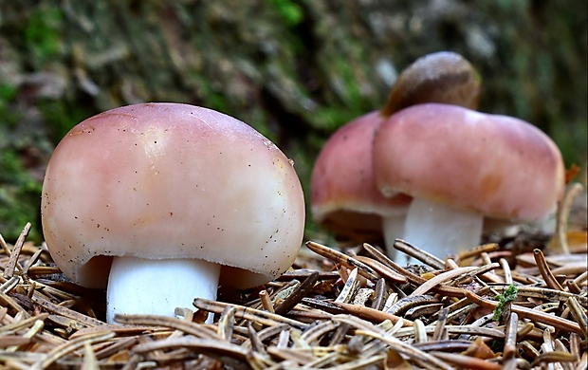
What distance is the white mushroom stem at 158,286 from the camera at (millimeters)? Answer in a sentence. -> The white mushroom stem at 158,286 has a depth from the camera of 190 mm.
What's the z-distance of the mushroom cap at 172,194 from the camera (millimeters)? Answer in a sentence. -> From where the picture was taken, the mushroom cap at 172,194 is about 183 mm away.
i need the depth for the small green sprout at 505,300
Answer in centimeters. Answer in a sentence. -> From the lens, the small green sprout at 505,300 is about 19.2 cm away.
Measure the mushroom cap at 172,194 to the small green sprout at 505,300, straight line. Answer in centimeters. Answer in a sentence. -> The mushroom cap at 172,194 and the small green sprout at 505,300 sit about 7.0 cm from each other.
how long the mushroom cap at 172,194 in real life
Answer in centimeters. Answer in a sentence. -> Physically, the mushroom cap at 172,194 is about 5.1 cm in length.
